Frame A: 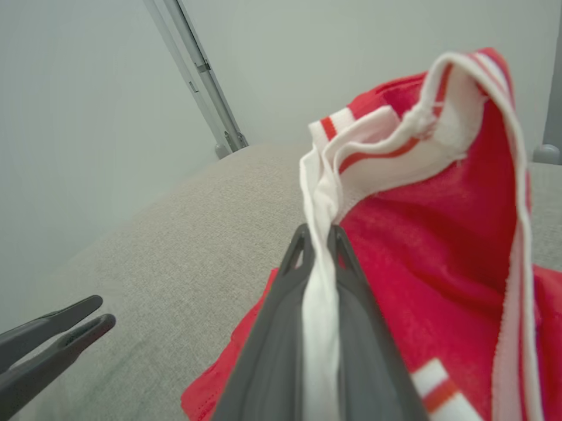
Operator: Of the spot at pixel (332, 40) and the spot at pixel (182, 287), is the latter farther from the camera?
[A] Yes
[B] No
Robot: [B]
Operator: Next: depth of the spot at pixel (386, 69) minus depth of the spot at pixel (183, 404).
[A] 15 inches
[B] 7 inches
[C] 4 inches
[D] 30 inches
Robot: [A]
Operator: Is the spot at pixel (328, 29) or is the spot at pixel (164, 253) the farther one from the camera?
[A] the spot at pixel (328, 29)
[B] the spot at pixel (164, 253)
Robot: [A]
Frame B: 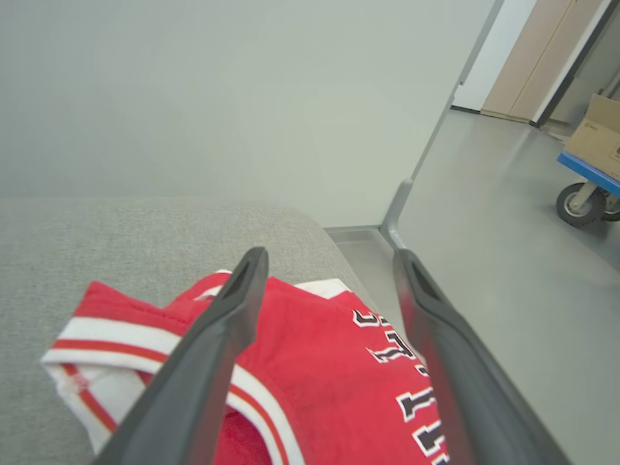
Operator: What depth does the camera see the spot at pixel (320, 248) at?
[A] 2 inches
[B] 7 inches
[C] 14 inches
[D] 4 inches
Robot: [C]
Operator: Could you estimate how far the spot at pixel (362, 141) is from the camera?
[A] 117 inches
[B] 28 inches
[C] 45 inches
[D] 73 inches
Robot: [B]
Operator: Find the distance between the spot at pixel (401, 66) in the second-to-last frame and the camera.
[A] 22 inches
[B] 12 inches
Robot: [A]
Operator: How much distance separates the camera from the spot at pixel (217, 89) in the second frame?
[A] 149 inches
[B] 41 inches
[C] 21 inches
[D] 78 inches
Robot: [C]
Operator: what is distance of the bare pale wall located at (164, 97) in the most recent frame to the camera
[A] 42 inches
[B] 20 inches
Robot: [B]
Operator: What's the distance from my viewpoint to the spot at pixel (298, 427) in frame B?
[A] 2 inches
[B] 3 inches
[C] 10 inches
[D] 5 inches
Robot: [D]
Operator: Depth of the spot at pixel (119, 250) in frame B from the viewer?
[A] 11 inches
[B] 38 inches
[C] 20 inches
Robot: [A]
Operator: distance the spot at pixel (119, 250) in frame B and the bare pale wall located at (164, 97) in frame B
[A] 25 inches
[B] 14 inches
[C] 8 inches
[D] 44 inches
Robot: [B]
